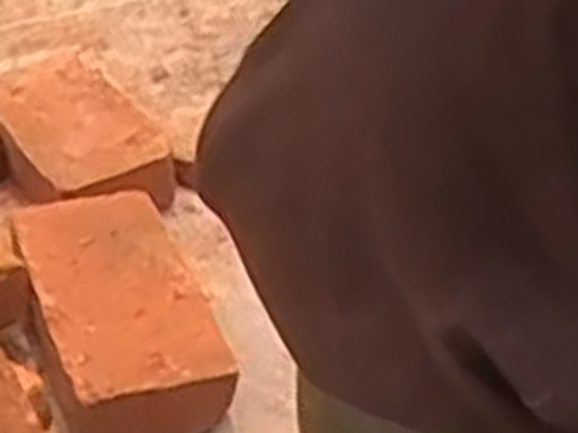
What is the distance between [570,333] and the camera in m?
0.304

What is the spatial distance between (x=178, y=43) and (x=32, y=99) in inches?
9.61

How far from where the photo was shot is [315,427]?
0.440m

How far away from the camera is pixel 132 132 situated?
39.24 inches

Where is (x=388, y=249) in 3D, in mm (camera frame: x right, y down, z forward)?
(24, 8, 301)

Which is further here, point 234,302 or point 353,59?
point 234,302

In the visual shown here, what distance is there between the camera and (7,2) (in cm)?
135.2

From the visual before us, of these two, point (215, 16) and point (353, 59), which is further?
point (215, 16)

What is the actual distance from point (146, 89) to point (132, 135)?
0.631ft

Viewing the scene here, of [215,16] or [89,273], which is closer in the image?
[89,273]

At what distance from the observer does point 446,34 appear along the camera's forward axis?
0.278 meters

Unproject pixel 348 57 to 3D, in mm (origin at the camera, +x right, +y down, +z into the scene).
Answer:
(14, -38, 296)

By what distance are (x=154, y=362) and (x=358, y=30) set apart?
1.650ft

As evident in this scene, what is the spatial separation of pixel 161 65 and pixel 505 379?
938 millimetres

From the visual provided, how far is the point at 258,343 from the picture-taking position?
88.7 cm

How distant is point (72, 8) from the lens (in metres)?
1.342

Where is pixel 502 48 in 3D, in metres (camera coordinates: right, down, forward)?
(0.047, -0.037, 0.271)

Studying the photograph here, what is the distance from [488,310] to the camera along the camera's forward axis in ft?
0.990

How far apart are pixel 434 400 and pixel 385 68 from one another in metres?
0.098

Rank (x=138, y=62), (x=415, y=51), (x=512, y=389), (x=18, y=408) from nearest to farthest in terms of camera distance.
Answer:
(x=415, y=51) < (x=512, y=389) < (x=18, y=408) < (x=138, y=62)

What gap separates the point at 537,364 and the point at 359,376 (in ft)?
0.186

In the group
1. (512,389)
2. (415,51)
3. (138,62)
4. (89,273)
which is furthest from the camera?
(138,62)

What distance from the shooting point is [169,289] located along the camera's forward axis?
0.830 meters
